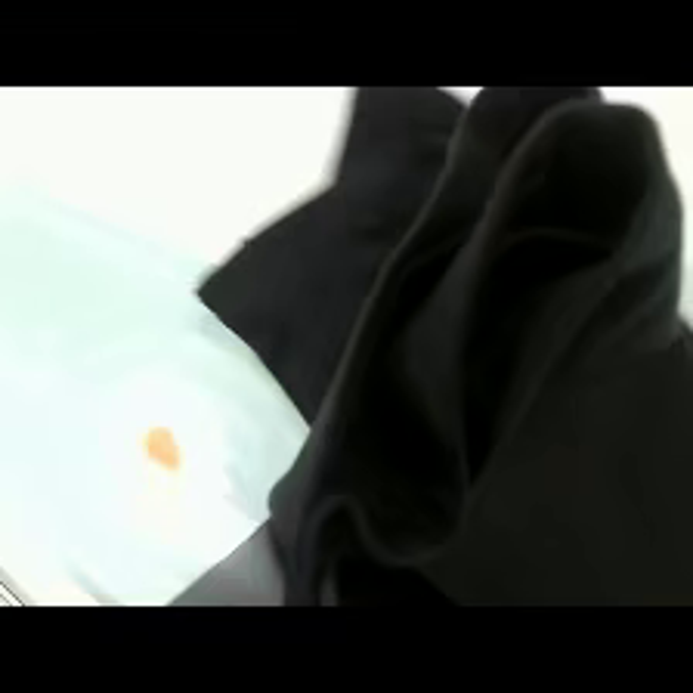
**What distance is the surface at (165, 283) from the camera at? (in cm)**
45.9

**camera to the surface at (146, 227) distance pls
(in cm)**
46.5

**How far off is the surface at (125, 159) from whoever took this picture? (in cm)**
47.2

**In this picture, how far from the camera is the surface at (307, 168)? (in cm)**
38.3

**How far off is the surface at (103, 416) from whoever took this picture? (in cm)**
50.2

